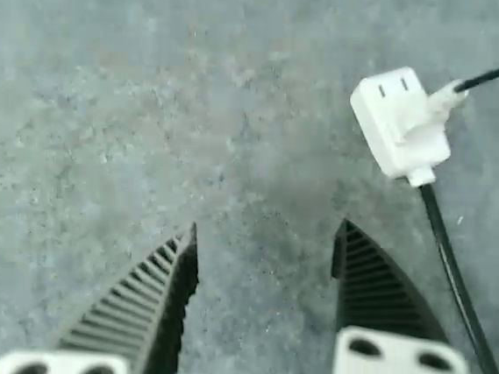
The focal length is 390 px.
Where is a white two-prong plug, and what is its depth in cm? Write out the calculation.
Location: (401, 119)
Endpoints: (386, 174), (415, 73)
Span in pixels = sqrt((415 - 386)^2 + (174 - 73)^2) = 105 px
Physical span: about 4.9 cm
Depth = focal length * physical span / span in pixels = 390 * 4.9 / 105 = 18.2 cm
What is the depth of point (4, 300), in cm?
19.8
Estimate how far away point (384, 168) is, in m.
0.189
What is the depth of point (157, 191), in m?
0.206
